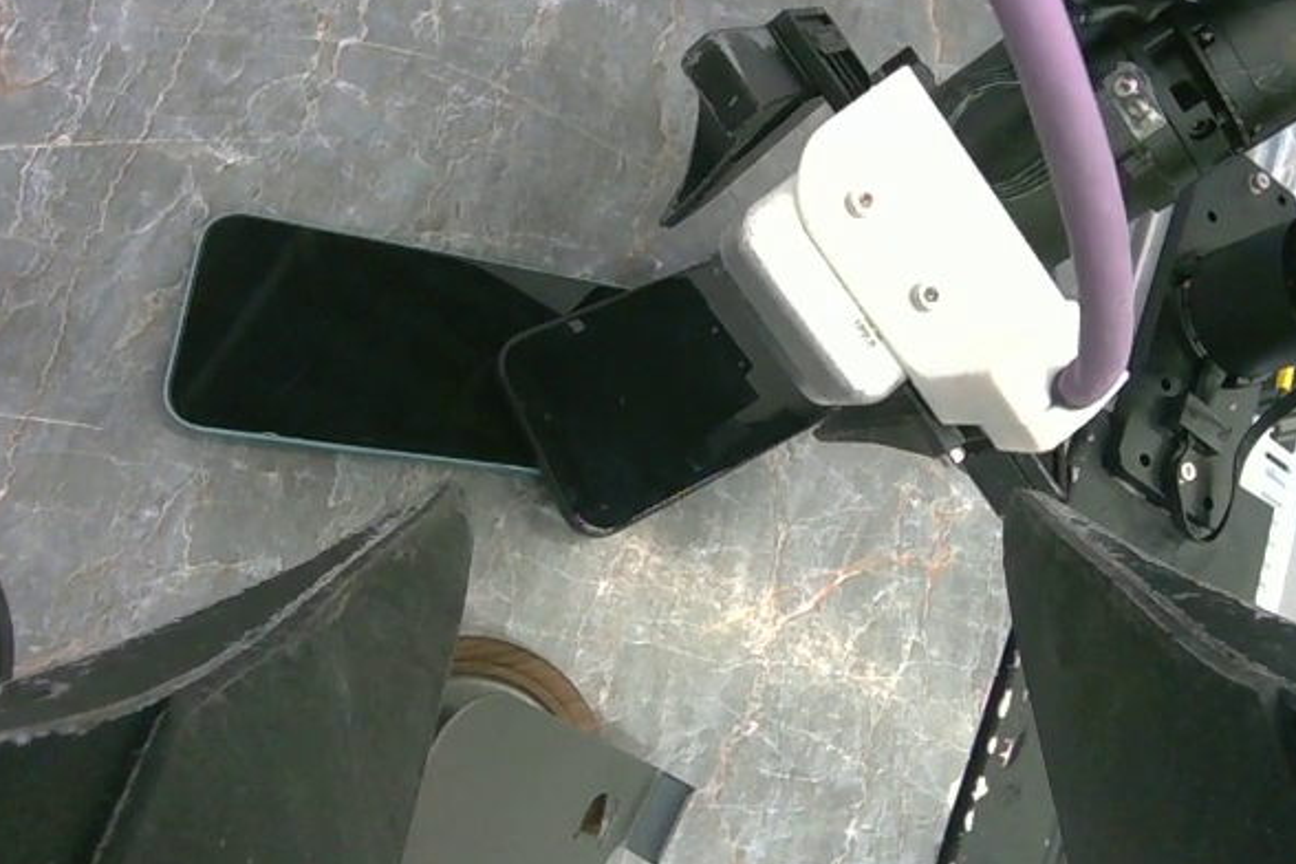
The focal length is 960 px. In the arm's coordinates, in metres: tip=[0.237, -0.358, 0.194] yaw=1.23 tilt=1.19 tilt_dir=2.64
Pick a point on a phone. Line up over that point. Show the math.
Phone: pixel (344, 329)
Where the gripper would land: (541, 594)
Error right in the picture ~ -0.068 m
Error up in the picture ~ 0.080 m
Picture right, in the arm's axes = (cos(yaw), sin(yaw)) = (cos(1.23), sin(1.23)) = (0.334, 0.942)
Picture up, in the arm's axes = (-sin(yaw), cos(yaw)) = (-0.942, 0.334)
Move = error right * picture right + error up * picture up = -0.068 * (0.334, 0.942) + 0.080 * (-0.942, 0.334) = (-0.098, -0.037) m
Target = tip + move = (0.237, -0.358) + (-0.098, -0.037) = (0.139, -0.395) m
Length of the move = sqrt((-0.098)**2 + (-0.037)**2) = 0.105 m
Already lined up (within 0.02 m)? 0.105 >= 0.02, so no
